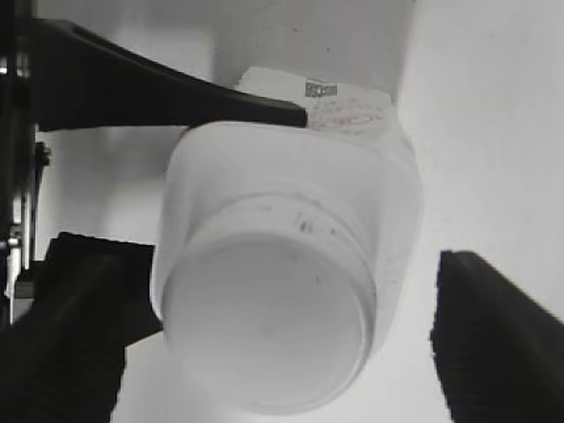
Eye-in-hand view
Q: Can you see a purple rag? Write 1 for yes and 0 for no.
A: 0
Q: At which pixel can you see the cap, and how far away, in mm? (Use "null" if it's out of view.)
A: <265, 329>, 113 mm
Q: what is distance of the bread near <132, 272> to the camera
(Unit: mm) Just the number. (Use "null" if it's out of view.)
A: null
